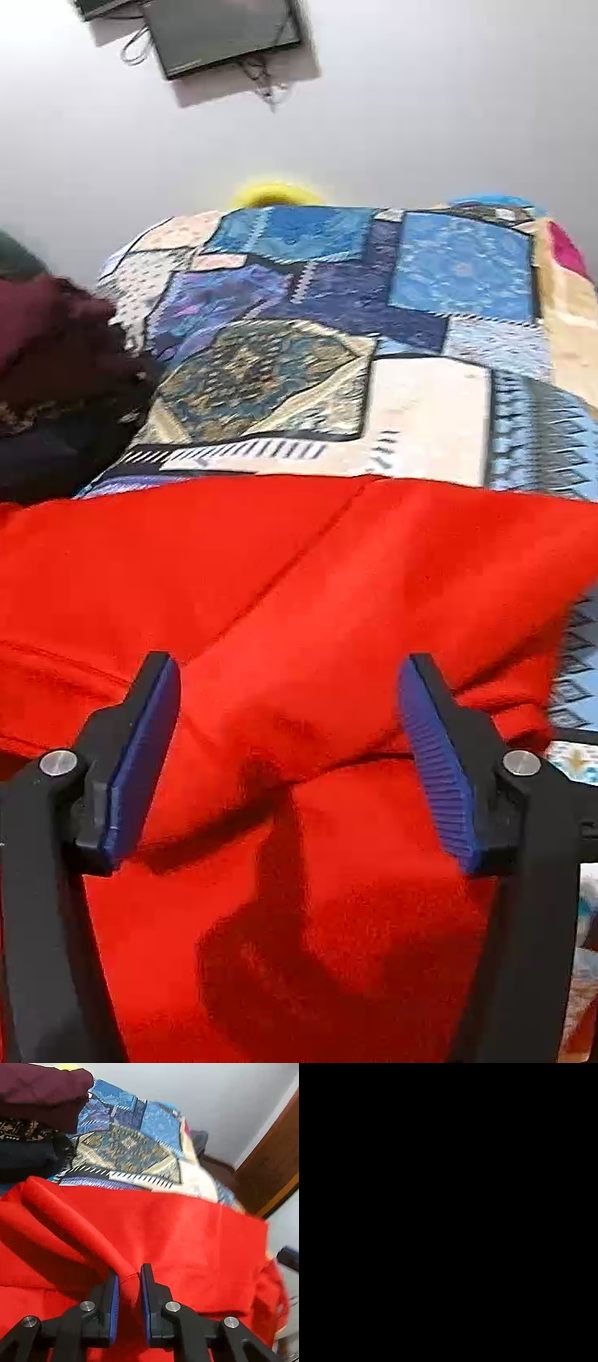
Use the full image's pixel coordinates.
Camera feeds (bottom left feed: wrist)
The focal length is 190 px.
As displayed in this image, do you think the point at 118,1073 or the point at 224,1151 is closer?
the point at 118,1073

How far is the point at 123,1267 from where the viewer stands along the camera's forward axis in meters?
0.116

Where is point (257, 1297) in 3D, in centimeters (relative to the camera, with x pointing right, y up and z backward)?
(15.5, -11.6, -21.5)

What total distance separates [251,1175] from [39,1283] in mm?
2245

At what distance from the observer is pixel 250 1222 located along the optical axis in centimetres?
31.5

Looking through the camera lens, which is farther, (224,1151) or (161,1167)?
(224,1151)

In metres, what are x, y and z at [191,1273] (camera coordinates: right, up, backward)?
(0.048, -0.068, -0.201)

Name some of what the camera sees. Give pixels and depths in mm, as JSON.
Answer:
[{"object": "patchwork blanket", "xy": [130, 1153], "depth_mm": 386}, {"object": "large red garment", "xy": [177, 1233], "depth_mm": 227}]

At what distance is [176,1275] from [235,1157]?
2.290m

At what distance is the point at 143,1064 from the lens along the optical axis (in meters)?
1.081

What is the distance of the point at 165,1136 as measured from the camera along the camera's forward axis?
708 millimetres

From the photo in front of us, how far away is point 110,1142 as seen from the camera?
376 mm

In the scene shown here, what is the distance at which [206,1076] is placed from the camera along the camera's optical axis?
4.020 ft

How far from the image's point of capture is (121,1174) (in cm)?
34.5

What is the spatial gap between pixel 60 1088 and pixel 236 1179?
2283 millimetres

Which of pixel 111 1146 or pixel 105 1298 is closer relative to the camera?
pixel 105 1298

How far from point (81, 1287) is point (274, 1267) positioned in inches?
11.85

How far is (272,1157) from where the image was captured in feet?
5.468
